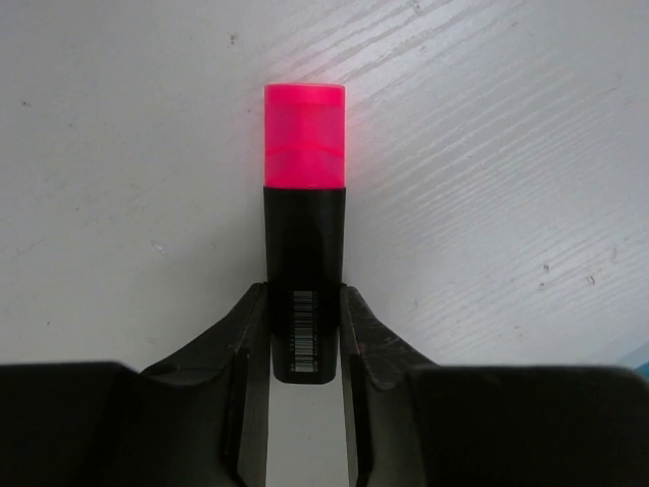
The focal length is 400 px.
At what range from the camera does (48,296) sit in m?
0.15

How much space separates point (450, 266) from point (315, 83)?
0.08 metres

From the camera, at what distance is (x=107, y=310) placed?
15.0 centimetres

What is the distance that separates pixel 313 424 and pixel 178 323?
0.07 meters

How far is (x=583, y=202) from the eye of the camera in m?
0.14

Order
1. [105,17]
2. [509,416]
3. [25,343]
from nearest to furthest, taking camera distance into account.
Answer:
[509,416] → [105,17] → [25,343]

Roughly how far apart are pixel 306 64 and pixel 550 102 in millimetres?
82

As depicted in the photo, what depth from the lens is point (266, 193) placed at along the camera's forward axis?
0.430 ft

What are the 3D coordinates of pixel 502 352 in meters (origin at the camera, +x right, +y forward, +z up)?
(0.069, 0.152, -0.042)

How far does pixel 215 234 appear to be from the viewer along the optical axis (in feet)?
0.47

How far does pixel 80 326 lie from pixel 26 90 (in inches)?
3.34

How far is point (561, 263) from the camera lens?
14.4cm

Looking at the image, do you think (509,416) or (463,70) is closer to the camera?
(509,416)

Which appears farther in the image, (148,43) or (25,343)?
(25,343)

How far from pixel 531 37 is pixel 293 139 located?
84 mm

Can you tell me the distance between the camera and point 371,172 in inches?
5.42

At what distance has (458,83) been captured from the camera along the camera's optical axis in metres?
0.13

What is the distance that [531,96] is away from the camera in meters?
0.13

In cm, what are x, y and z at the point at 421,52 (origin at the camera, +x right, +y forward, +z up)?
(3.2, 12.9, 6.2)

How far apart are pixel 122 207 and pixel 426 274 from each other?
111mm

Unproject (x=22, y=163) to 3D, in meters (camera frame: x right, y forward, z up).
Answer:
(-0.105, 0.138, 0.028)

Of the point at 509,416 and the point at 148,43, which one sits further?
the point at 148,43

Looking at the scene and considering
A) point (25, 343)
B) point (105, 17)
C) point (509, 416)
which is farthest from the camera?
point (25, 343)
